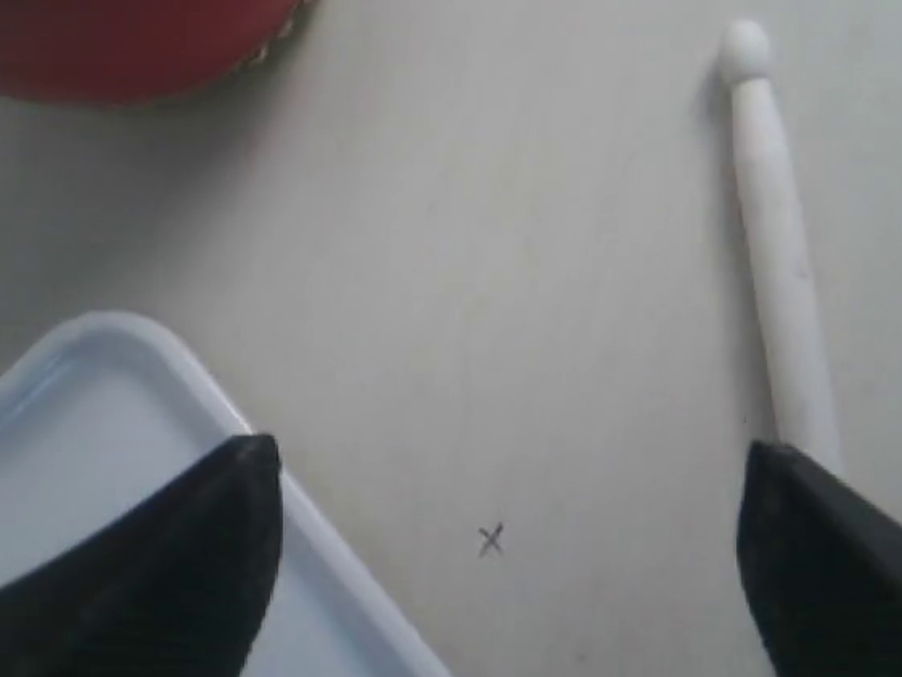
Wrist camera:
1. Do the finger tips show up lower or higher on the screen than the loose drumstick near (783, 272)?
In the camera image, the finger tips appear lower than the loose drumstick near (783, 272).
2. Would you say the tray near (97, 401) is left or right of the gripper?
Left, as far as I can tell.
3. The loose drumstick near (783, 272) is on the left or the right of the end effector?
Easy: right.
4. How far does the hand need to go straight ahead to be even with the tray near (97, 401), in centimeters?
Roughly 11.2 cm.
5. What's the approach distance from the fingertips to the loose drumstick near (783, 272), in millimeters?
99 mm forward.
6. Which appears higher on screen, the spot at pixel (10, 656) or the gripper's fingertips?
The gripper's fingertips are higher in the photo.
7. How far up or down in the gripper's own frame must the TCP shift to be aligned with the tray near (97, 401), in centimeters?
It's 4.6 cm down.
